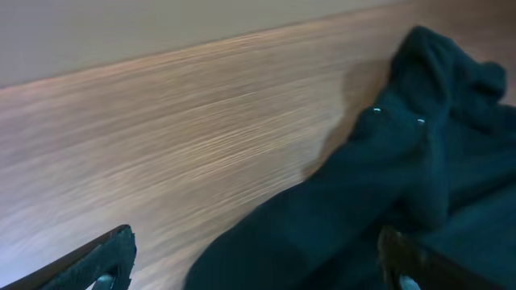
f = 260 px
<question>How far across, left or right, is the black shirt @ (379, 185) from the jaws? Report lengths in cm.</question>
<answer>11.3 cm to the right</answer>
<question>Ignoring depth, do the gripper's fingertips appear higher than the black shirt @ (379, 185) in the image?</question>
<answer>No</answer>
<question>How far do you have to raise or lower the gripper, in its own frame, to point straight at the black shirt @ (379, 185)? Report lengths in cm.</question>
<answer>6.8 cm down</answer>
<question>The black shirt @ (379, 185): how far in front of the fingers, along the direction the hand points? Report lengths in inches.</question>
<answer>About 5.1 in</answer>
